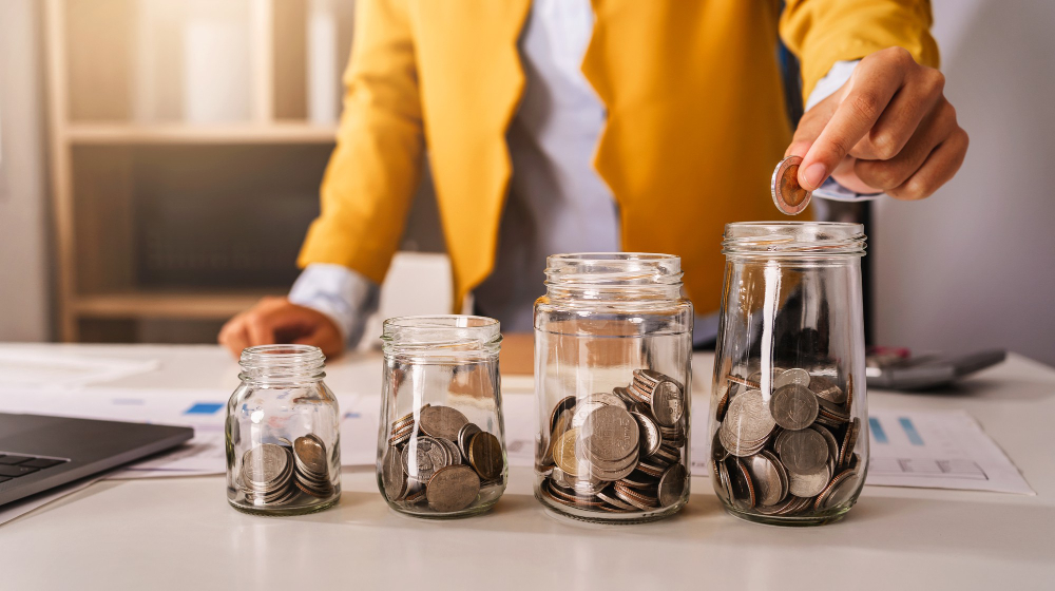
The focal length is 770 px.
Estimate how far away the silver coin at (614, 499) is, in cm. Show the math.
Edge pixels: (604, 487), (632, 511)
Actual size ≈ 2.2 cm
Apparent size = sqrt((632 - 604)^2 + (511 - 487)^2) = 37 px
Distance = focal length * actual size / apparent size = 770 * 2.2 / 37 = 45.8 cm
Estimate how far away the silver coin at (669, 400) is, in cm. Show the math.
Edge pixels: (667, 380), (667, 426)
Actual size ≈ 2.7 cm
Apparent size = 426 - 380 = 46 px
Distance = focal length * actual size / apparent size = 770 * 2.7 / 46 = 45.2 cm
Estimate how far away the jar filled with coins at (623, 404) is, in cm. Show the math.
Edge pixels: (613, 252), (613, 523)
Actual size ≈ 16.5 cm
Apparent size = 523 - 252 = 271 px
Distance = focal length * actual size / apparent size = 770 * 16.5 / 271 = 46.9 cm
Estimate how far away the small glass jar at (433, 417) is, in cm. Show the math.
Edge pixels: (442, 315), (442, 517)
Actual size ≈ 12.7 cm
Apparent size = 517 - 315 = 202 px
Distance = focal length * actual size / apparent size = 770 * 12.7 / 202 = 48.4 cm
